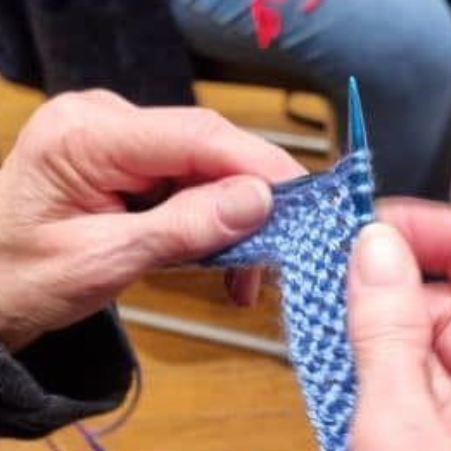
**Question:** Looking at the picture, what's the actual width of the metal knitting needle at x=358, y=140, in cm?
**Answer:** 0.7 cm.

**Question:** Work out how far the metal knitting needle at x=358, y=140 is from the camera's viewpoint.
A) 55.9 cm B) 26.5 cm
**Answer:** A

